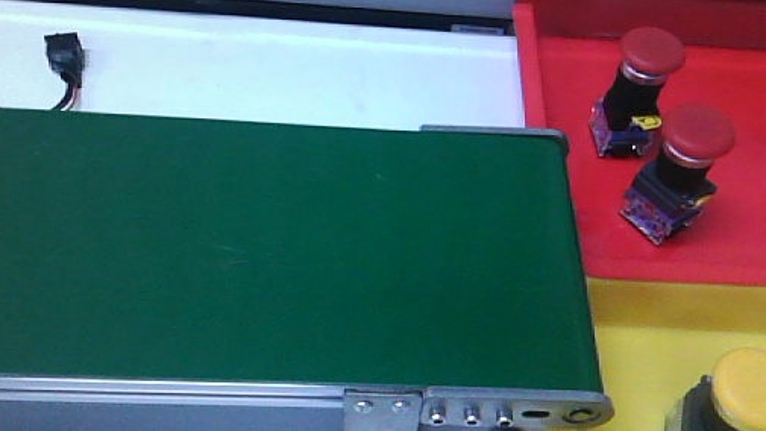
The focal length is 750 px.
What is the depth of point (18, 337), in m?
0.31
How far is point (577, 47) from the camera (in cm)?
55.1
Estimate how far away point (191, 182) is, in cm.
36.5
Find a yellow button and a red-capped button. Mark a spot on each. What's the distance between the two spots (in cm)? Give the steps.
Yellow button: pixel (759, 392), depth ≈ 31.0 cm
Red-capped button: pixel (651, 50), depth ≈ 43.3 cm
Gap in the image plane ≈ 17.9 cm
Depth gap = 43.3 - 31.0 = 12.3 cm
Straight-line distance = sqrt(gap in the image plane^2 + depth gap^2) = sqrt(17.9^2 + 12.3^2) = 21.7 cm
